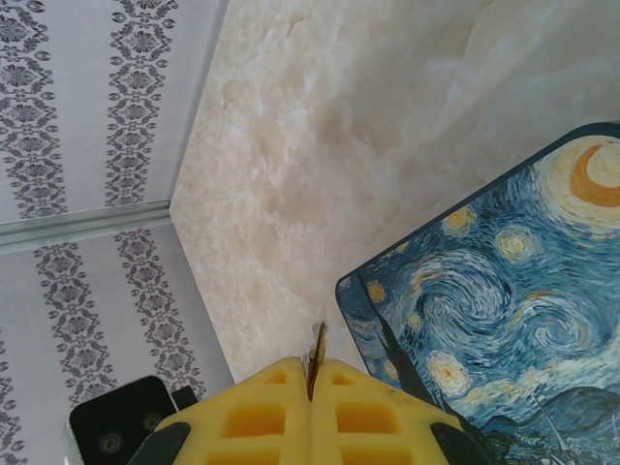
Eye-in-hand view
Is the spot at x=597, y=176 less than 6.5 cm from the camera? Write 1 for yes and 0 for no.
0

Roughly how far is the spot at x=295, y=264 from the spot at x=528, y=186 in the actual scene, in cm?
The distance is about 30.1 cm.

What's the distance from my viewpoint to the spot at x=500, y=418, in cm?
Somewhere near 16.7 cm.

